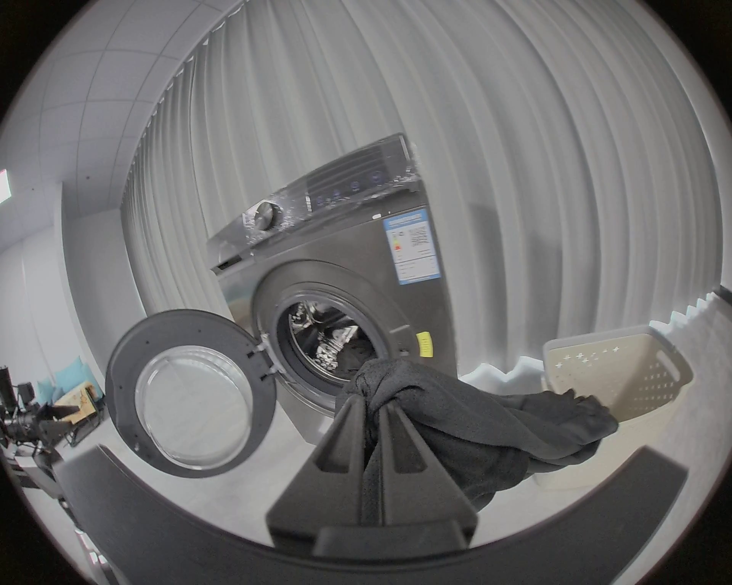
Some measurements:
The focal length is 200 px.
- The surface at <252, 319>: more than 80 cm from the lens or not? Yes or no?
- No.
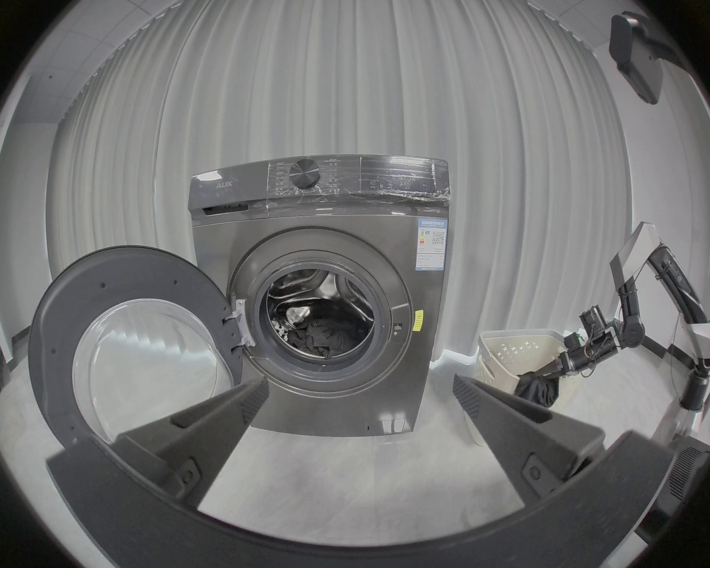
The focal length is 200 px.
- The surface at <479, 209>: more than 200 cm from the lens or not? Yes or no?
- No.
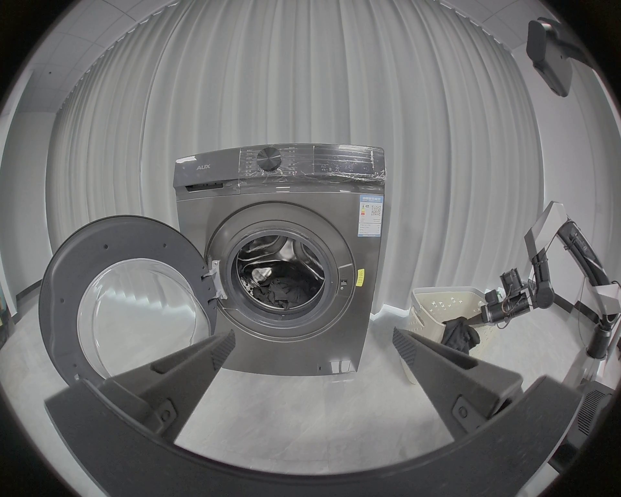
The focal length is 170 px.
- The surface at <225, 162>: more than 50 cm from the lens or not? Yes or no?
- No.
